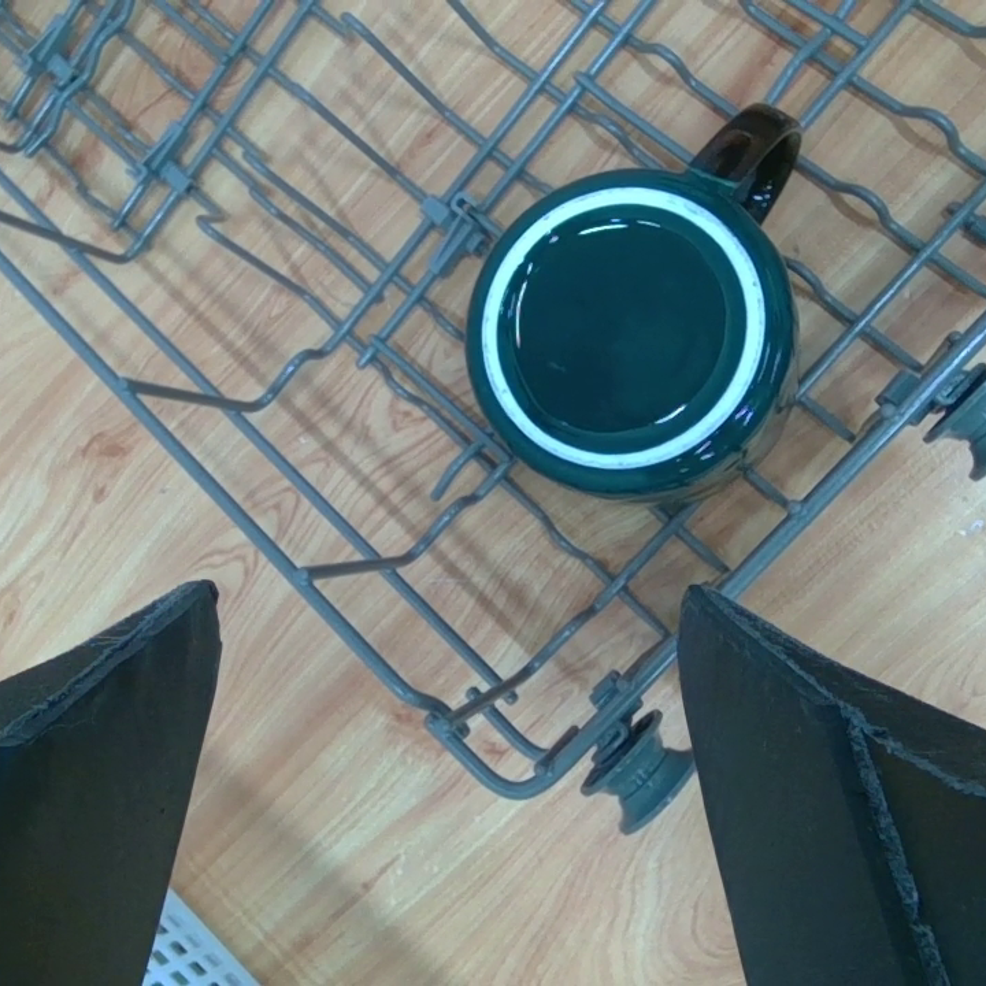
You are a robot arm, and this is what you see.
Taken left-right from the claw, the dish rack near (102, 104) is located 15.5 centimetres to the left.
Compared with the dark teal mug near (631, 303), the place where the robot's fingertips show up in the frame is lower.
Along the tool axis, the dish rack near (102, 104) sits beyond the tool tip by 29.9 centimetres.
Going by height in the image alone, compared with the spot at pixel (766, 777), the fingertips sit higher.
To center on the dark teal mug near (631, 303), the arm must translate right.
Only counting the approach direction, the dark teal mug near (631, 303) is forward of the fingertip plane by 9.7 centimetres.
